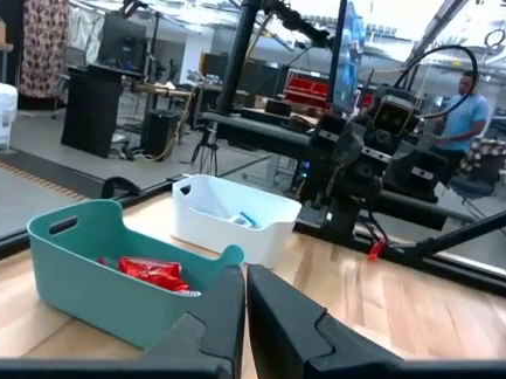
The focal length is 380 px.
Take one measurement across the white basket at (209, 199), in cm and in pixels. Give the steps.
Actual size: about 18.0 cm
Opposite edges: (173, 201), (288, 236)
Size in pixels = sqrt((288 - 173)^2 + (236 - 201)^2) = 120 px
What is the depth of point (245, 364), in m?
0.360
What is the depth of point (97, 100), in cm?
428.2
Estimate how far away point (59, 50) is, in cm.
563.9
